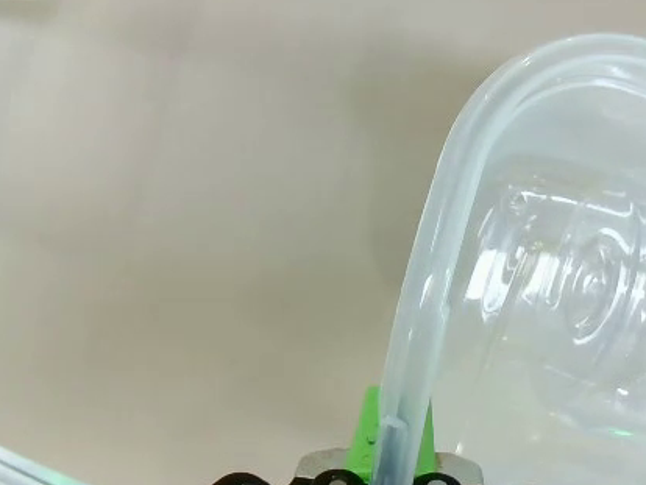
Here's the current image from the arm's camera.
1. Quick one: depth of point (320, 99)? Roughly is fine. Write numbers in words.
Twenty-eight centimetres.
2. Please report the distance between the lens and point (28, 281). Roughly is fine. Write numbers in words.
Thirty-one centimetres.
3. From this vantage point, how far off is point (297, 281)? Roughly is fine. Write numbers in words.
Thirty centimetres.
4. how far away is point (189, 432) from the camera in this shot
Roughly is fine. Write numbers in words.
Thirty-two centimetres.
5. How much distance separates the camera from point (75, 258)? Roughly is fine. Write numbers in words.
Thirty-one centimetres.
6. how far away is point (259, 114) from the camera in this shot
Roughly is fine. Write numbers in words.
Twenty-eight centimetres.
